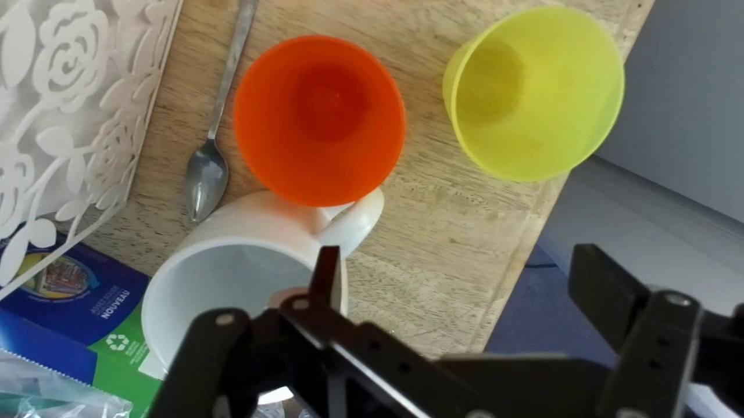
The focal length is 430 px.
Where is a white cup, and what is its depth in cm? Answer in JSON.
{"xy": [244, 259], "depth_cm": 29.6}
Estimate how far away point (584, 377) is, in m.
0.090
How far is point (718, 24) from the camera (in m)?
0.397
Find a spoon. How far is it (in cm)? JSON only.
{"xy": [205, 184], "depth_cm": 27.3}
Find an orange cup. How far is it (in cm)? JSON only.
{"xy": [318, 122], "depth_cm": 26.9}
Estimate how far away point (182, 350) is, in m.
0.097
